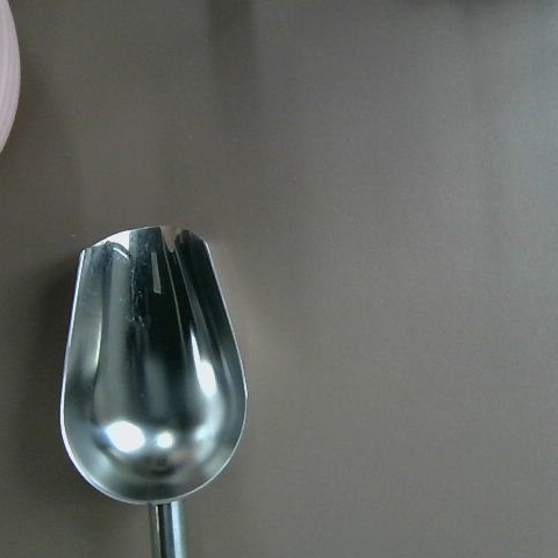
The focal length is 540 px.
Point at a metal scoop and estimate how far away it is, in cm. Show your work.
Pixel: (152, 372)
Endpoints: (148, 505), (161, 227)
Span in the image = sqrt((161 - 148)**2 + (505 - 227)**2) = 278 px
Real span ~ 15.3 cm
Depth = focal length * real span / span in the image = 540 * 15.3 / 278 = 29.7 cm
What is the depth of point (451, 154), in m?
0.32
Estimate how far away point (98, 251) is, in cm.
30.2
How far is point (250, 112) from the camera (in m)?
0.32
